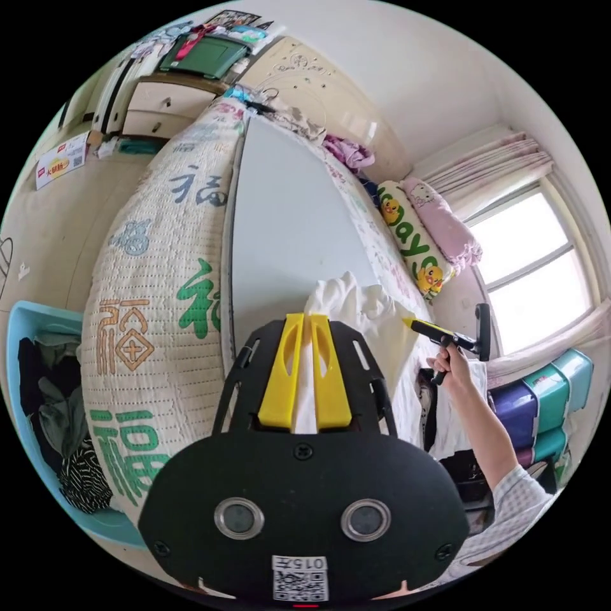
Compute the depth of pixel column 262, row 181 in camera coordinates. Measure in inches. Return JSON.
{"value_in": 14.7}
Between pixel column 426, row 315 and pixel column 340, row 231, which is nearer the lens? Return JSON.
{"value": "pixel column 340, row 231"}
Pixel column 228, row 273 and pixel column 219, row 363: which is further from the camera? Return JSON.
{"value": "pixel column 228, row 273"}
What's the range from the camera to pixel column 282, row 230? Measure in inches. Return JSON.
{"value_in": 14.0}
From this vantage point, how far off is pixel column 264, row 305? Measure in inches. Return JSON.
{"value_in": 10.4}
What's the spatial distance between pixel column 264, row 305 and pixel column 426, row 315? Measure in inches. Return JSON.
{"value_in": 55.8}
